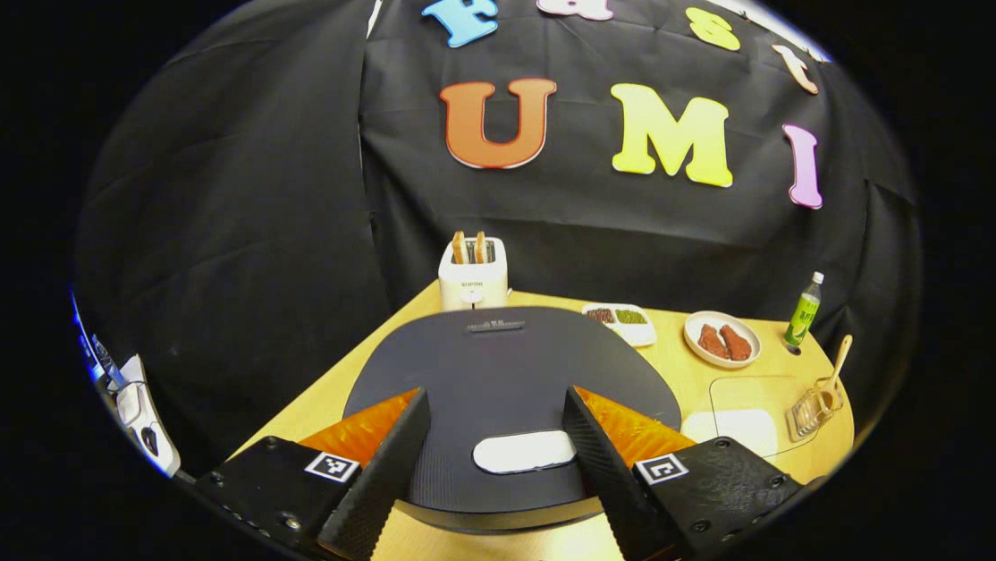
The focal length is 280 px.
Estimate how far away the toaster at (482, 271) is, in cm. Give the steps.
Actual size ≈ 12.0 cm
Opposite edges: (438, 275), (507, 270)
Size in the image = √((507 − 438)² + (275 − 270)²) = 69 px
Distance = focal length × actual size ÷ size in the image = 280 × 12.0 ÷ 69 = 48.7 cm
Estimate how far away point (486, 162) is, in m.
0.708
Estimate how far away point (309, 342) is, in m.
0.693
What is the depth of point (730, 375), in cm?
39.5
